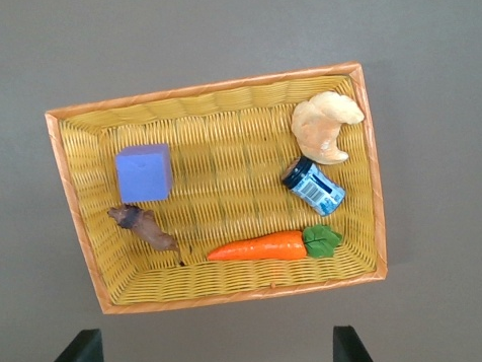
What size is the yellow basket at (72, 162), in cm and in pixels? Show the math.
Physical size ≈ 39.5 cm
Edges: (73, 215), (379, 169)
Apparent size = √((379 - 73)² + (215 - 169)²) = 309 px
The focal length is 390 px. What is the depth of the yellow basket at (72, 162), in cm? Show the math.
Distance from the camera = focal length × physical size / apparent size = 390 × 39.5 / 309 = 49.9 cm
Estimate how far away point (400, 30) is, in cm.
51.5
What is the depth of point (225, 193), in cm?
55.9
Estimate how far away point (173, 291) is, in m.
0.547
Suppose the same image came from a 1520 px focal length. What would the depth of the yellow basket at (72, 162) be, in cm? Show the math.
Distance from the camera = focal length × physical size / apparent size = 1520 × 39.5 / 309 = 194.3 cm
